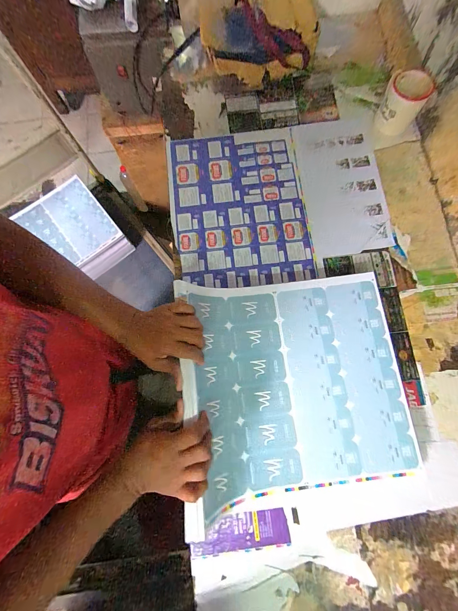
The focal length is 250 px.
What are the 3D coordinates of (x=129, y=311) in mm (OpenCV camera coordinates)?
(-154, 10, 388)

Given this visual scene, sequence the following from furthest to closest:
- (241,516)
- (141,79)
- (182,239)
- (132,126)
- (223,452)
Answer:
(132,126) → (141,79) → (182,239) → (241,516) → (223,452)

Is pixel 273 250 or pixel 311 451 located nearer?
pixel 311 451

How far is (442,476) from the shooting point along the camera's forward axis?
458 millimetres

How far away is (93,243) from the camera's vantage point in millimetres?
1081

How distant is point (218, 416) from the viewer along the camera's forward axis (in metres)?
0.410

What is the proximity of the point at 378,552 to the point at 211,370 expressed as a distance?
0.431 m

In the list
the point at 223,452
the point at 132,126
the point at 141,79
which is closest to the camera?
the point at 223,452

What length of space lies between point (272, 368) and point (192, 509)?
23.8cm

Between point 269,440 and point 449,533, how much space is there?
1.195ft

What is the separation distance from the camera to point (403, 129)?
1.884ft

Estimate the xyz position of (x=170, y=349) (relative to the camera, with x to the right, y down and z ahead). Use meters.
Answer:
(-0.085, 0.063, 0.362)

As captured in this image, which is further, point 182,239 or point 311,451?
point 182,239

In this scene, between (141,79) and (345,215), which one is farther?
(141,79)

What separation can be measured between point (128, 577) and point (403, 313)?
31.20 inches

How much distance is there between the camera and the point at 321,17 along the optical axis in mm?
609

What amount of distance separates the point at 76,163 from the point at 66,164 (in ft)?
0.144

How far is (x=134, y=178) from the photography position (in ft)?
4.058

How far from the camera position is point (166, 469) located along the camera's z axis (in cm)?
32.6

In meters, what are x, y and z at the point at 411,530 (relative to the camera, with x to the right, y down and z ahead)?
(0.324, 0.400, 0.442)

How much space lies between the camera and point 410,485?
18.12 inches

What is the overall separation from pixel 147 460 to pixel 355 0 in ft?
3.864

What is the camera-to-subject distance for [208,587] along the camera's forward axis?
420mm
